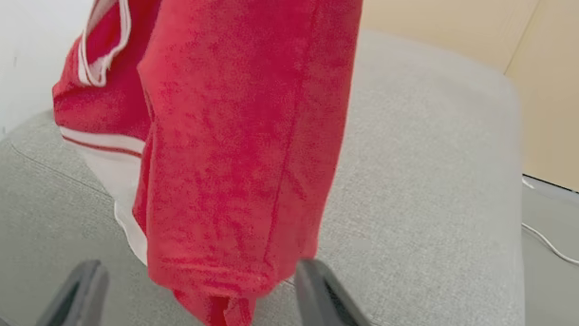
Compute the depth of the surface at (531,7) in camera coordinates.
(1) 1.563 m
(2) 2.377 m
1
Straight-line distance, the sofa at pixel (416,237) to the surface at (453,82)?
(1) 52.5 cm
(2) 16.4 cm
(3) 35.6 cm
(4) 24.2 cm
1
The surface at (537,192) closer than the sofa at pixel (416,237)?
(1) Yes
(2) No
2
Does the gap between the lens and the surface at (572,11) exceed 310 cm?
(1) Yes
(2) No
2
